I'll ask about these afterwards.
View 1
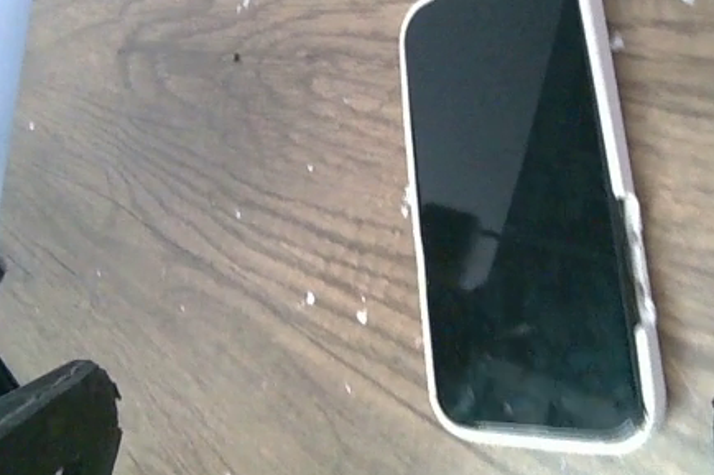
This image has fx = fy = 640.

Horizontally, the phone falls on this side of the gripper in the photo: right
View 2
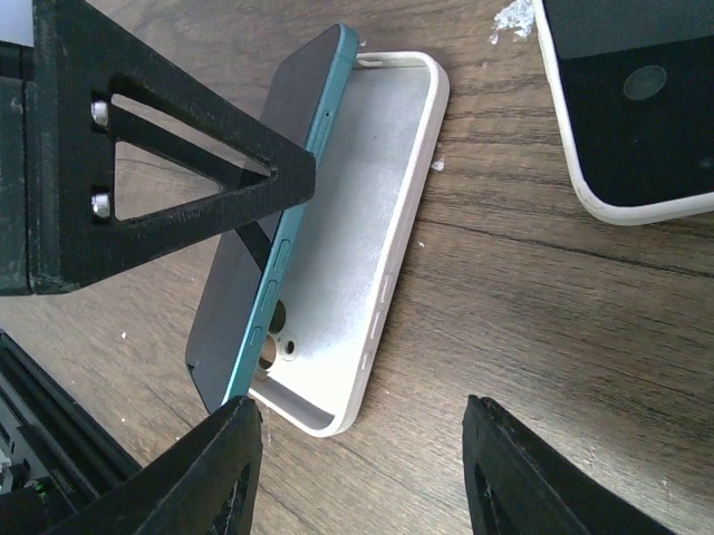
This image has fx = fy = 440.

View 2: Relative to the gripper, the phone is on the left.
